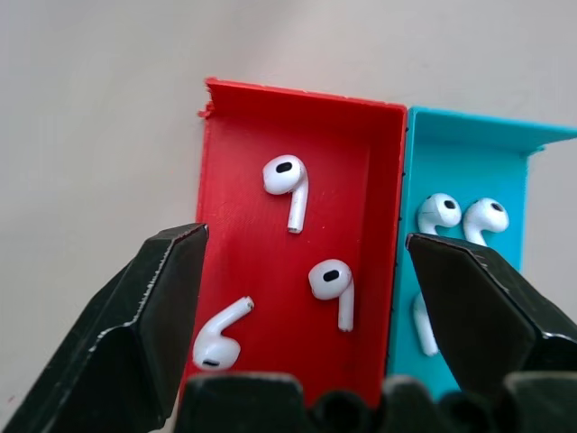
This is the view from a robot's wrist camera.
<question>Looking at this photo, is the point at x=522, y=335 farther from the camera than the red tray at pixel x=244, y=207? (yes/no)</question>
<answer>No</answer>
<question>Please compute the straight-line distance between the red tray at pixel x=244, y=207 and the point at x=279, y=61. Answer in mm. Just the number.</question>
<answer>60</answer>
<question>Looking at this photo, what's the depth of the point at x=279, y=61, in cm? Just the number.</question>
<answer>14.1</answer>
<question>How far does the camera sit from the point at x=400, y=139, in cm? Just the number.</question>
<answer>11.9</answer>
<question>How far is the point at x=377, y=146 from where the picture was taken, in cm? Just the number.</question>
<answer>13.8</answer>
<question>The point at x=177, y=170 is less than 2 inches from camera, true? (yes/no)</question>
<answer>No</answer>
